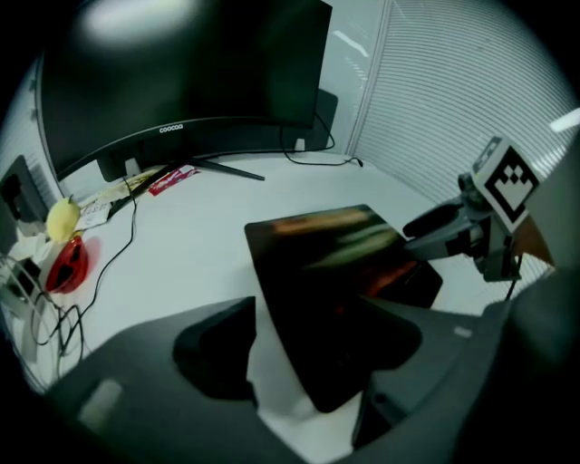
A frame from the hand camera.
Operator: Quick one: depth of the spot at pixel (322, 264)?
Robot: 14.7 cm
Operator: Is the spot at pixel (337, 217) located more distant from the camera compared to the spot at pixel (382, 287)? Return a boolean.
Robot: true
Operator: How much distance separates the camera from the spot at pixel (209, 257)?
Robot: 13.1 cm
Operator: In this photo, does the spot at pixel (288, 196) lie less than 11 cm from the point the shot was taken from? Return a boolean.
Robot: false
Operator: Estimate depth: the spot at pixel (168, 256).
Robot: 11.9 cm
